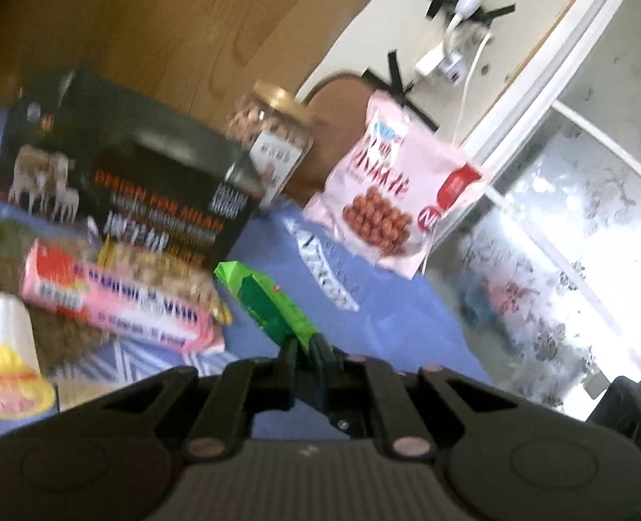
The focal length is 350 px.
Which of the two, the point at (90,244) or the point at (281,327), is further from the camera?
point at (90,244)
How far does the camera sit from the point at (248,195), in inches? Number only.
9
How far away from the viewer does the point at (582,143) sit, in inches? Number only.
22
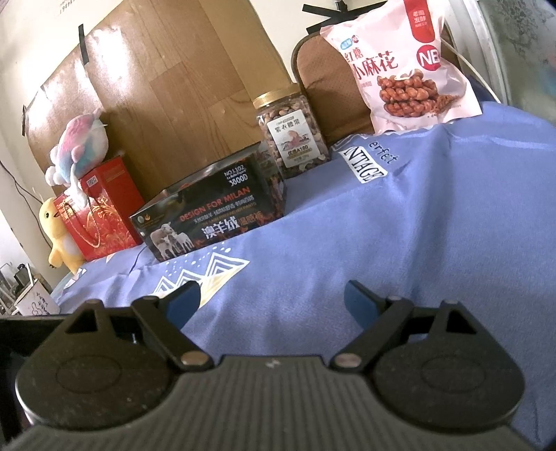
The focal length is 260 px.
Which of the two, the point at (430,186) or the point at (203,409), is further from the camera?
point at (430,186)
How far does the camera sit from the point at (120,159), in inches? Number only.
20
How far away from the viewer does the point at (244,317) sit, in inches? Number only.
7
